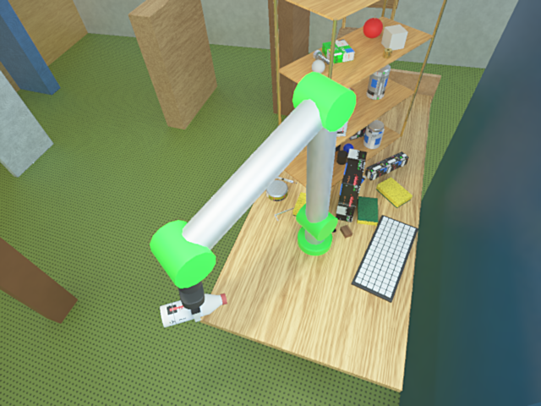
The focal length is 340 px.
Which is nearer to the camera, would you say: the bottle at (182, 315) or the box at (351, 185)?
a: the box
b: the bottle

b: the bottle

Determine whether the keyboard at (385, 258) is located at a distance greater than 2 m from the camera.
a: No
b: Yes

a: No

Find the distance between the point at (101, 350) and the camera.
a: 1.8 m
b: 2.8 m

a: 1.8 m

